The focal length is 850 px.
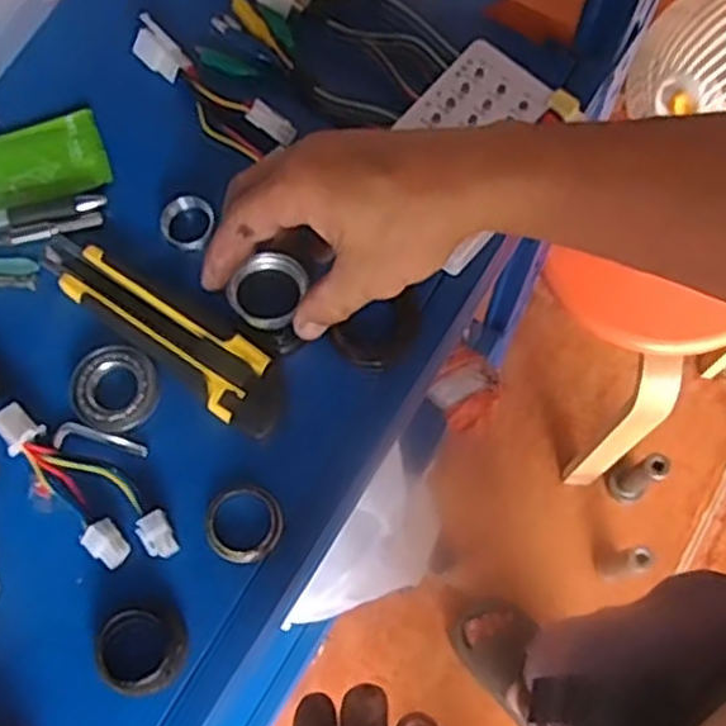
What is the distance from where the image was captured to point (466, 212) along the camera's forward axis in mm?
367

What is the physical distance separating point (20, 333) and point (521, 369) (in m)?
0.95

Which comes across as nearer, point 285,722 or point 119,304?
point 119,304

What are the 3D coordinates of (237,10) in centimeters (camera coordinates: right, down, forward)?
(-7.0, -19.5, 49.0)

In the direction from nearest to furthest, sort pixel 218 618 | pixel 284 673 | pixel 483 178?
pixel 483 178
pixel 218 618
pixel 284 673

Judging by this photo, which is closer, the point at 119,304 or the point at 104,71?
the point at 119,304

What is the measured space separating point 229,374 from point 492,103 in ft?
0.65

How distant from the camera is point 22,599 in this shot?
40.3cm

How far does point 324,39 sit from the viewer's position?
0.49 meters

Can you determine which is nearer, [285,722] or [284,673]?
[284,673]

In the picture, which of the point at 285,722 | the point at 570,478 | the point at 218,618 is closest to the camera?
the point at 218,618

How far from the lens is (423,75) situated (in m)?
0.48

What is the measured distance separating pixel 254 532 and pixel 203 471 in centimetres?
4.2

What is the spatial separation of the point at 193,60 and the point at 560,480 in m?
0.91

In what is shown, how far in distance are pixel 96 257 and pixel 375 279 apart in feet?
0.53

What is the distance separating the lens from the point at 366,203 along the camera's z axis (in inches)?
14.39

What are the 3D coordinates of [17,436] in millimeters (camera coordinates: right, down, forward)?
(-172, 37, 421)

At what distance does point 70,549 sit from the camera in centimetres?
41.2

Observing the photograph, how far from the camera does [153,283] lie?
44.7cm

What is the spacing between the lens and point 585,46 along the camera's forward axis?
1.605 feet

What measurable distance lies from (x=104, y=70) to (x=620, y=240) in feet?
1.00

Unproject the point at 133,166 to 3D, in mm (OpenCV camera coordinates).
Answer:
(-126, -106, 474)

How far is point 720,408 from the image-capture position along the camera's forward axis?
49.70 inches
